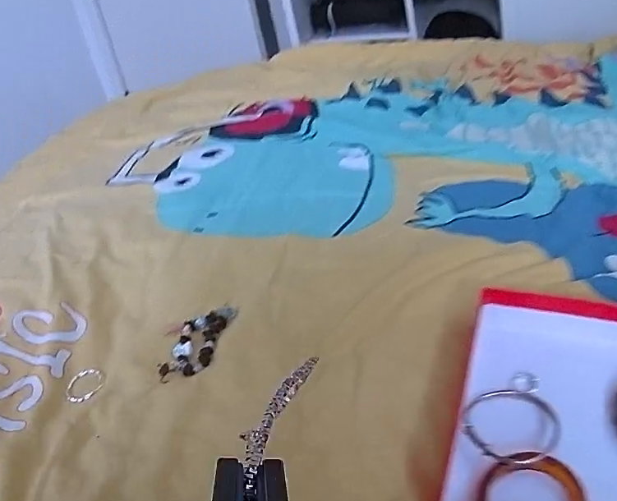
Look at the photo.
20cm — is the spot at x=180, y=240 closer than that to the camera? no
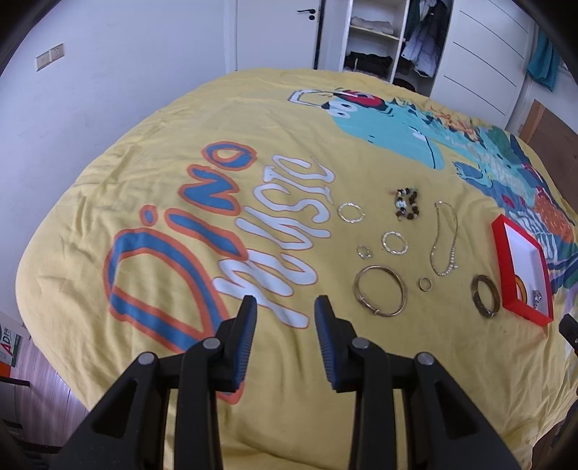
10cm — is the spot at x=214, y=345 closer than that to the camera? yes
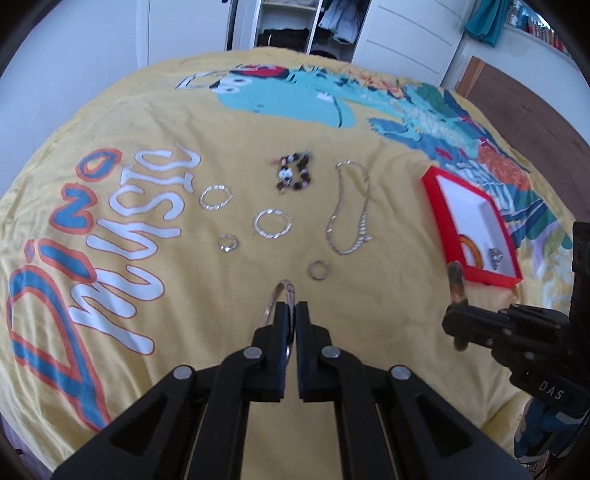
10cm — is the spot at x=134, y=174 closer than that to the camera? no
